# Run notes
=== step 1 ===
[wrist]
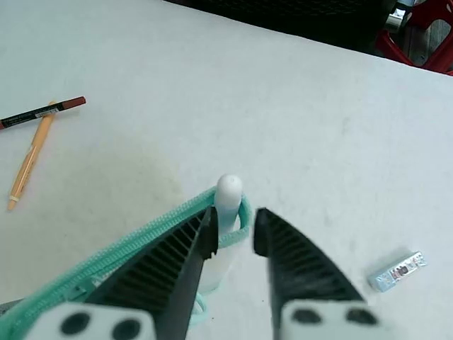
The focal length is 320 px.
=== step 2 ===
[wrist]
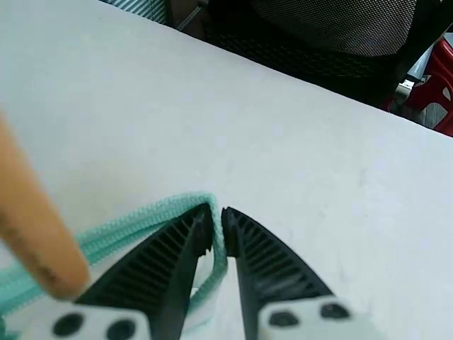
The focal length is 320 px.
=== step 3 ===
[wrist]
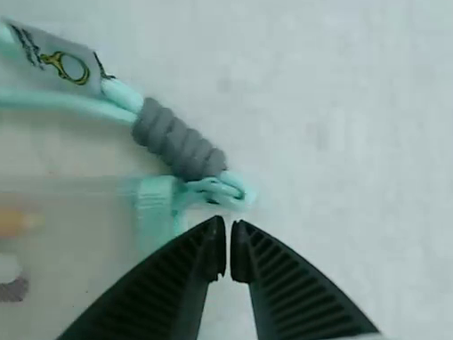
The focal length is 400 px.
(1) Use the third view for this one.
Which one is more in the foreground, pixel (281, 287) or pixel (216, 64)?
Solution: pixel (281, 287)
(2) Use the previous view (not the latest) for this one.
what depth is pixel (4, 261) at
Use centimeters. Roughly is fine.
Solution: 26
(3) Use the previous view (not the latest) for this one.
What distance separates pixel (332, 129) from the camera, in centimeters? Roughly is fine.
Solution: 34
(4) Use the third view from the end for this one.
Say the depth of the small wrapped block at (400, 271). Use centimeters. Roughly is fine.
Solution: 34
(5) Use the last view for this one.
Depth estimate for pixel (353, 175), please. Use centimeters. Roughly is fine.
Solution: 17
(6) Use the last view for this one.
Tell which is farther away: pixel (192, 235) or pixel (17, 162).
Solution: pixel (17, 162)
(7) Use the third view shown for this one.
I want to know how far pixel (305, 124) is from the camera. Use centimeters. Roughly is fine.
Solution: 17
